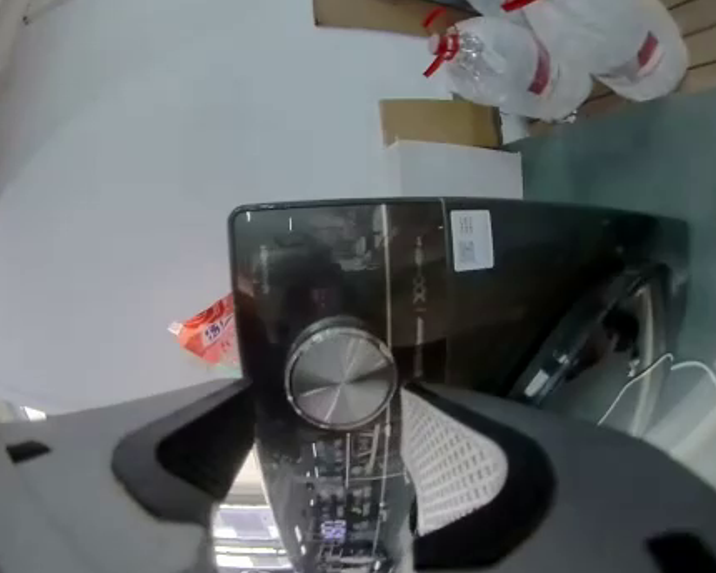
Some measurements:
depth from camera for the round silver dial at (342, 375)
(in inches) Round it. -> 6 inches
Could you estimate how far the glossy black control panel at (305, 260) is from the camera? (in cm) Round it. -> 15 centimeters
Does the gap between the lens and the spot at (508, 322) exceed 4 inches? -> yes
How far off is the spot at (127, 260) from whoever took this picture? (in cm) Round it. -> 73 centimeters
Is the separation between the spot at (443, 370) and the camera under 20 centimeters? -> yes
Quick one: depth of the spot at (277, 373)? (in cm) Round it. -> 15 centimeters
